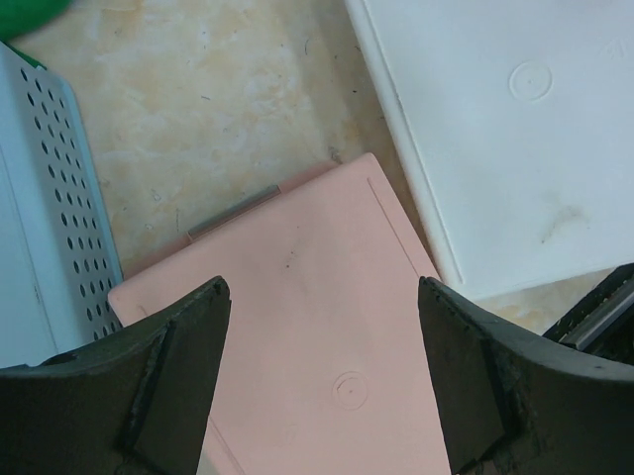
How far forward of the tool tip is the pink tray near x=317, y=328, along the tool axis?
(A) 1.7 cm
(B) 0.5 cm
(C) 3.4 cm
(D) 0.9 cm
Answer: (C) 3.4 cm
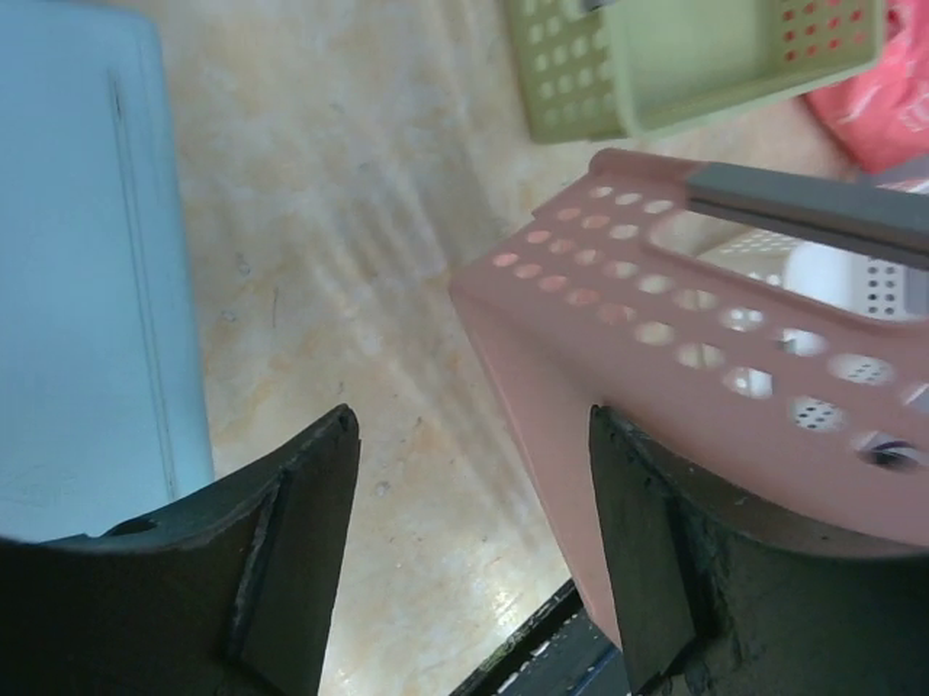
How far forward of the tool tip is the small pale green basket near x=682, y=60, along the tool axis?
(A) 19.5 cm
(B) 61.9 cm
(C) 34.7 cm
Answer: (C) 34.7 cm
